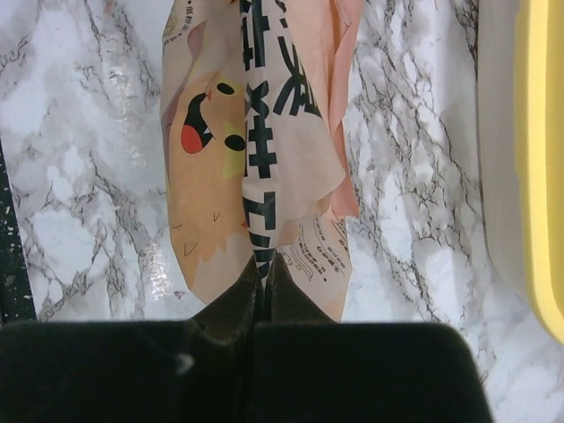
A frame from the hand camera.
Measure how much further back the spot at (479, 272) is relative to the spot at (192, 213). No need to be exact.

roughly 5 inches

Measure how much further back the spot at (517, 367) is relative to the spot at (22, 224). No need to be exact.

roughly 2 inches

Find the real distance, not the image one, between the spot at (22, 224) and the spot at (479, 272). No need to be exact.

roughly 15 inches

